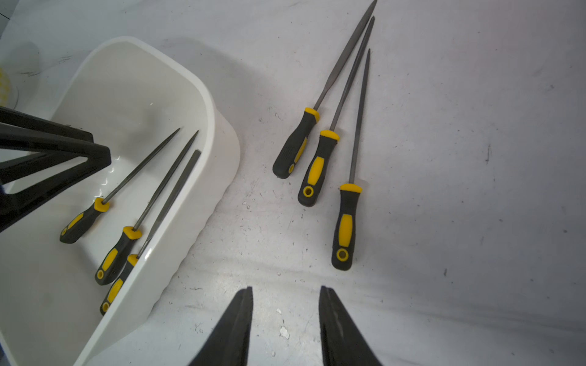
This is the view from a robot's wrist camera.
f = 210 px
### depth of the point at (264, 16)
The range from the camera to the point at (264, 16) is 9 inches.

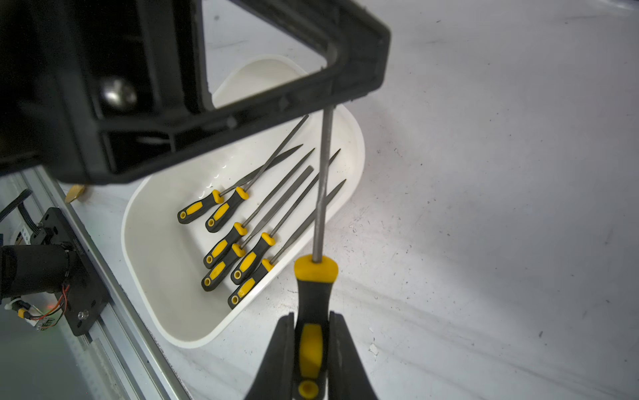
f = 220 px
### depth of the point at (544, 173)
The range from the camera to the point at (544, 173) is 8 inches.

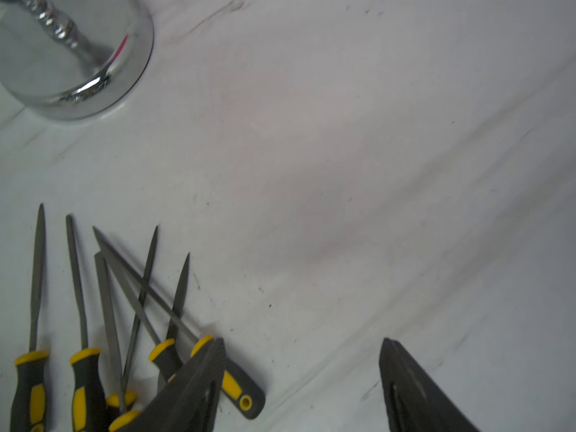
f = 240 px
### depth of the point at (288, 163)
The range from the camera to the point at (288, 163) is 9 inches.

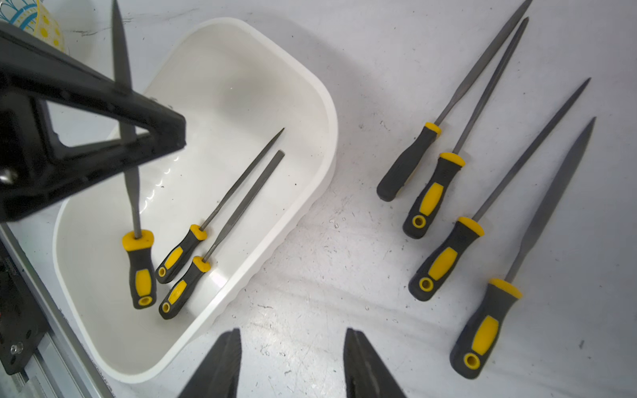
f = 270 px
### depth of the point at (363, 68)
The range from the camera to the point at (363, 68) is 9 inches.

